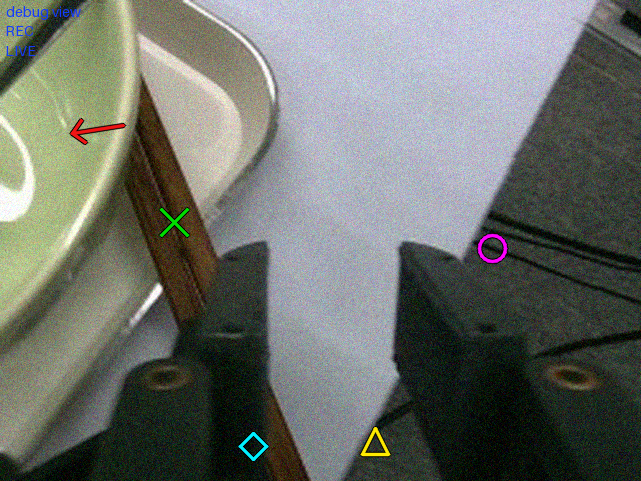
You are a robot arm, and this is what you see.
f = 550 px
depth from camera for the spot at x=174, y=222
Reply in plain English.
13.8 cm.
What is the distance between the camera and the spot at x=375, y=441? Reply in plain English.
That's 75.8 cm.
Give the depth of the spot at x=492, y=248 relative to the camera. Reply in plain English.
Depth: 88.7 cm.
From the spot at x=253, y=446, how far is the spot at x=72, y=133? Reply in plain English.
~9.4 cm
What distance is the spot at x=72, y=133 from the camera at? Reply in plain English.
The spot at x=72, y=133 sits about 13.0 cm away.
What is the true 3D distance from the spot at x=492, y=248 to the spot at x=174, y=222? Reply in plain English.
Roughly 80.9 cm.
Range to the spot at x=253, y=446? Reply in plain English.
Roughly 7.2 cm.
